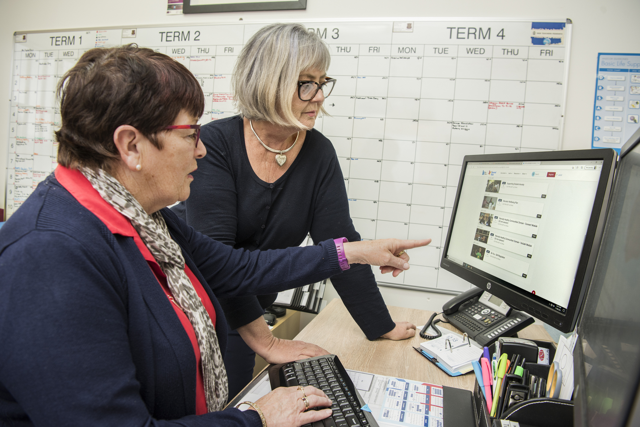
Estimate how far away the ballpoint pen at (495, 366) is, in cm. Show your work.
Edge pixels: (495, 353), (492, 384)
Real size parallel to the image plane: about 5.9 cm
Size in pixels = sqrt((495 - 492)^2 + (384 - 353)^2) = 31 px
Focal length: about 370 px
Distance = focal length * real size / size in pixels = 370 * 5.9 / 31 = 70.4 cm
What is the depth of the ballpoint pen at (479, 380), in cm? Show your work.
Edge pixels: (473, 360), (484, 395)
Real size parallel to the image plane: about 6.5 cm
Size in pixels = sqrt((484 - 473)^2 + (395 - 360)^2) = 37 px
Distance = focal length * real size / size in pixels = 370 * 6.5 / 37 = 65.0 cm
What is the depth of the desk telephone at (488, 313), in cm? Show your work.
Edge pixels: (443, 306), (533, 321)
Real size parallel to the image plane: about 27.6 cm
Size in pixels = sqrt((533 - 443)^2 + (321 - 306)^2) = 91 px
Distance = focal length * real size / size in pixels = 370 * 27.6 / 91 = 112.2 cm
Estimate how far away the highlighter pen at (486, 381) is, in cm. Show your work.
Edge pixels: (482, 357), (490, 410)
Real size parallel to the image plane: about 9.5 cm
Size in pixels = sqrt((490 - 482)^2 + (410 - 357)^2) = 54 px
Distance = focal length * real size / size in pixels = 370 * 9.5 / 54 = 65.1 cm
